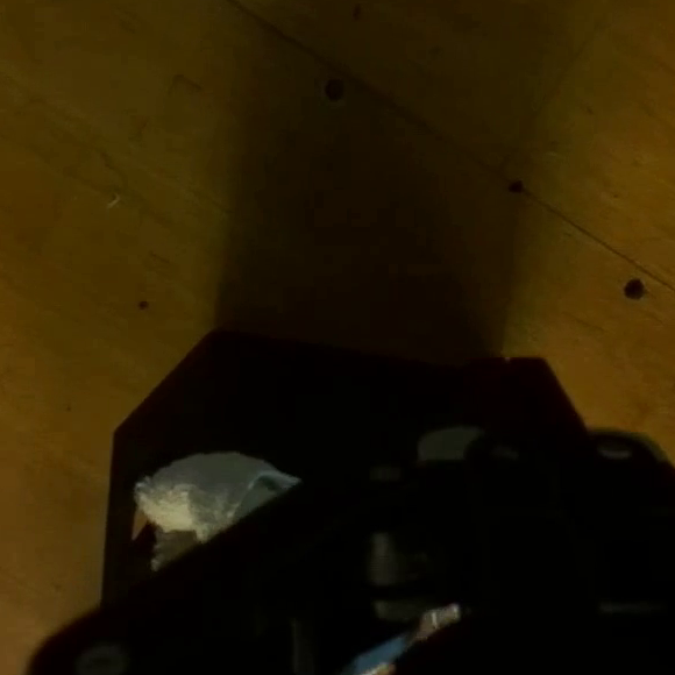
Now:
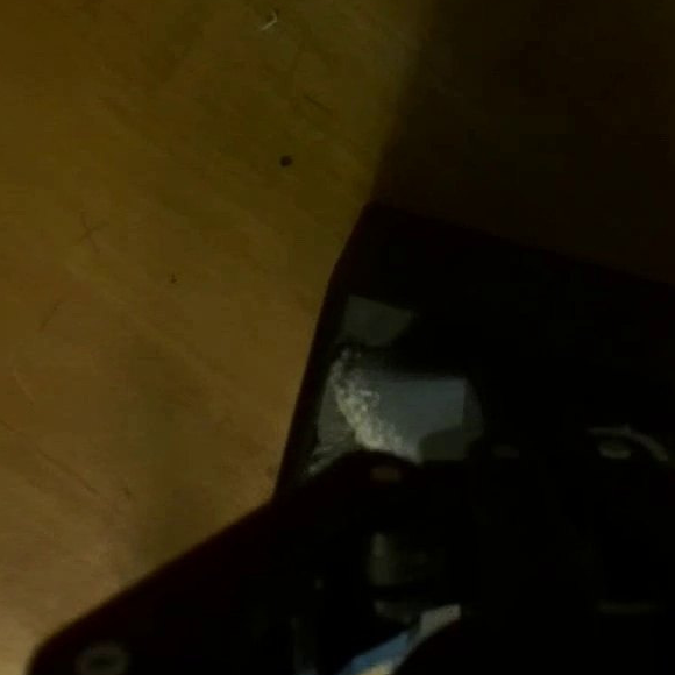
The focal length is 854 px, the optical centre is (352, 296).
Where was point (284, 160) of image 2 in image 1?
[142, 304]
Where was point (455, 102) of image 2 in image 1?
[267, 245]
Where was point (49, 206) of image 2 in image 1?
out of view
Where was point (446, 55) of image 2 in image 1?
[254, 210]
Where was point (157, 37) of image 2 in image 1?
[29, 221]
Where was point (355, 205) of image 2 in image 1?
[203, 333]
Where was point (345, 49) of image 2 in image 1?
[175, 214]
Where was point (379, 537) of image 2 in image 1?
on the gripper
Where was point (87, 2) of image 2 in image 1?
out of view
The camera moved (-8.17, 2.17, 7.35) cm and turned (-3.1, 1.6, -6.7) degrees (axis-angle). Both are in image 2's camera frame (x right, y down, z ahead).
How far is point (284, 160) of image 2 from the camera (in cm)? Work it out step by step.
In image 1: (142, 304)
Lens distortion: small
With the camera's turn undone = (142, 304) rotated by (3.1, -1.6, 6.7) degrees = (119, 232)
Disparity in x = 119 - 284 = -165 px
Pixels from centre = 119 - 352 = -233 px
Depth = (focal length · move right - pixels from centre · move ahead) / disparity = (854 · (-8.17) - (-233) · 7.35) / (-165) = (-6977.18 - (-1712.55)) / (-165) = -5264.63 / (-165) = 31.9 cm
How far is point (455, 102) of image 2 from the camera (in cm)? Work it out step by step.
In image 1: (267, 245)
Lens distortion: small
With the camera's turn undone = (267, 245) rotated by (3.1, -1.6, 6.7) degrees = (252, 187)
Disparity in x = 252 - 455 = -203 px
Pixels from centre = 252 - 352 = -100 px
Depth = (focal length · move right - pixels from centre · move ahead) / disparity = (854 · (-8.17) - (-100) · 7.35) / (-203) = (-6977.18 - (-735)) / (-203) = -6242.18 / (-203) = 30.7 cm
